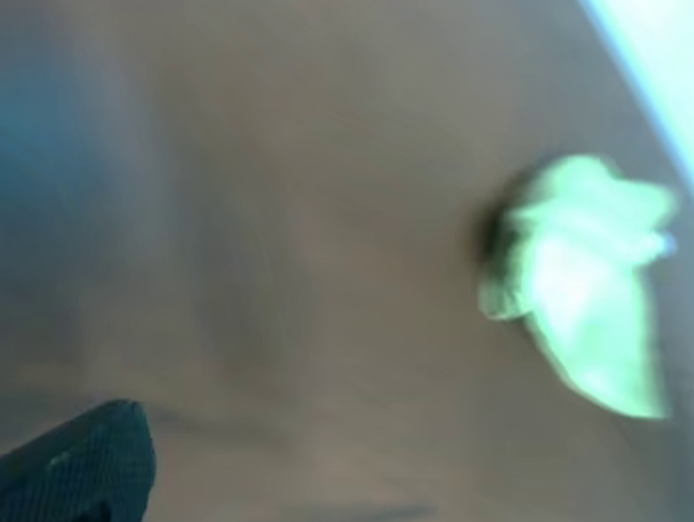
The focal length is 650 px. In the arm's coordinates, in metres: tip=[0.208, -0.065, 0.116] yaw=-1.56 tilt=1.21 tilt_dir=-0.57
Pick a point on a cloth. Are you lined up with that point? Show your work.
Cloth: at (584, 221)
Spot straight below the gripper: (6, 461)
Offset right in the image ≈ 0.294 m
Offset up in the image ≈ 0.165 m
Image right, in the arm's axes = (cos(yaw), sin(yaw)) = (cos(-1.56), sin(-1.56)) = (0.011, -1.000)
Image up, in the arm's axes = (-sin(yaw), cos(yaw)) = (1.000, 0.011)
Move = offset right · image right + offset up · image up = 0.294 · (0.011, -1.000) + 0.165 · (1.000, 0.011) = (0.168, -0.292) m
Goal = tip + move = (0.208, -0.065) + (0.168, -0.292) = (0.376, -0.357) m
Length of the move = √(0.168² + (-0.292)²) = 0.337 m
Lined up (within 0.02 m)? 0.337 ≥ 0.02, so no
